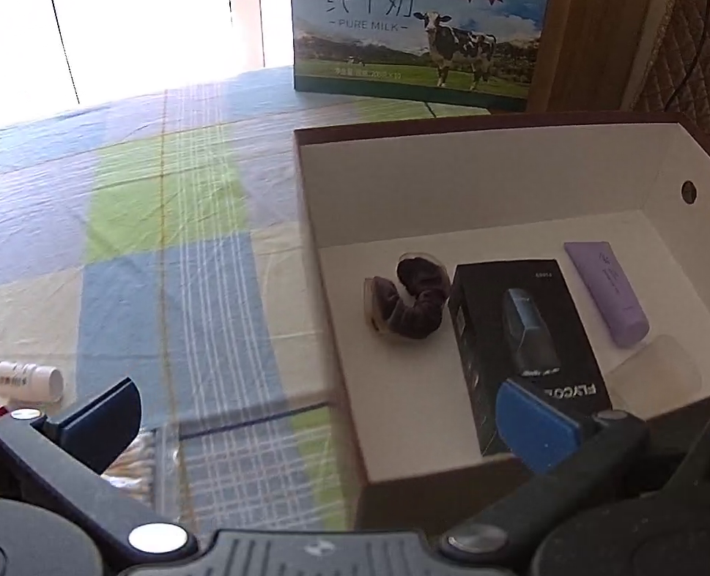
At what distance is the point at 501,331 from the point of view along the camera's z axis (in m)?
0.337

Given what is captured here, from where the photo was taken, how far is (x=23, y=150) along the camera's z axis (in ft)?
1.704

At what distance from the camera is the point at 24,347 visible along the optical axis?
0.361 m

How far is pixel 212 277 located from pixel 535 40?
40.5 centimetres

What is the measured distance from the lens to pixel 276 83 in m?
0.608

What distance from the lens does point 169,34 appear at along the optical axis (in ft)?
4.888

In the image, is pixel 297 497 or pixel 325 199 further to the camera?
pixel 325 199

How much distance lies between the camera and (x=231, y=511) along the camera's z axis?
302 millimetres

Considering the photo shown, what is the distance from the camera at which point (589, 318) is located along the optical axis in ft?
1.305

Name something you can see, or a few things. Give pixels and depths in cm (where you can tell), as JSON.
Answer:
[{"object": "checked cloth", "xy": [124, 251], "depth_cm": 43.0}, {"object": "dark scrunchie", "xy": [406, 299]}, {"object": "purple tube", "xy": [607, 293], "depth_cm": 39.0}, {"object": "box", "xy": [489, 133], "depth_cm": 37.8}, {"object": "black carton", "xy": [527, 348], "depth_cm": 32.7}, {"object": "small white bottle", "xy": [26, 379], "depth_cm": 31.7}]

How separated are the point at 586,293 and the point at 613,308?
1.53 inches

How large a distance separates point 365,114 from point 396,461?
0.384 metres

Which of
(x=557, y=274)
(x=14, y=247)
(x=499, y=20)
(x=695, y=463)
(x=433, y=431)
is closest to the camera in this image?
(x=695, y=463)

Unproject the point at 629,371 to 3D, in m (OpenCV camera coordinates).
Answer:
(0.201, 0.064, 0.363)

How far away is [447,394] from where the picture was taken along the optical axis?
35.6cm

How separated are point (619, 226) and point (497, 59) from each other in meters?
0.221

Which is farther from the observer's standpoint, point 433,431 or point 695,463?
point 433,431

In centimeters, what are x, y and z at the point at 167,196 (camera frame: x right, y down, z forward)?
(-17.1, -8.3, 47.5)
